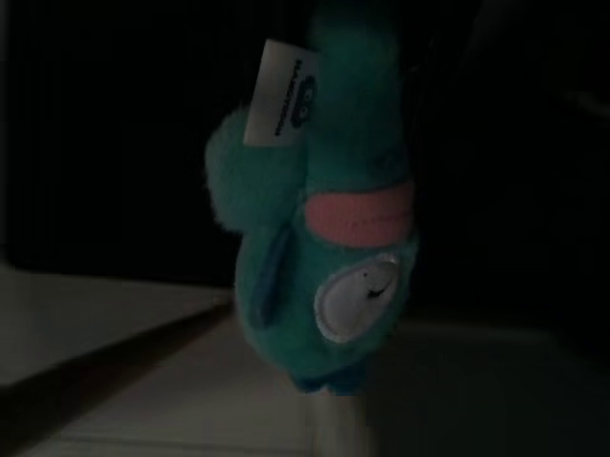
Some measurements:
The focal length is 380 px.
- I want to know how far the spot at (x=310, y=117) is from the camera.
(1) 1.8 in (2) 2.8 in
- 2
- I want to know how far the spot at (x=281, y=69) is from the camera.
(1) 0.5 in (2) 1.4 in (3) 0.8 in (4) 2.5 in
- 4
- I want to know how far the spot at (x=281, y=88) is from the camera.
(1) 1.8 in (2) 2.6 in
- 2
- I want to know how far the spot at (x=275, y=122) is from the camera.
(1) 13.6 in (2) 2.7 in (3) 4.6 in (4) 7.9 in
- 2
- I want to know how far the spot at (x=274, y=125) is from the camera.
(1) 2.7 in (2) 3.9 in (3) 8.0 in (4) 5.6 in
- 1
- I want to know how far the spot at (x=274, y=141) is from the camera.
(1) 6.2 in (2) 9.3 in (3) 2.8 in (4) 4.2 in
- 3
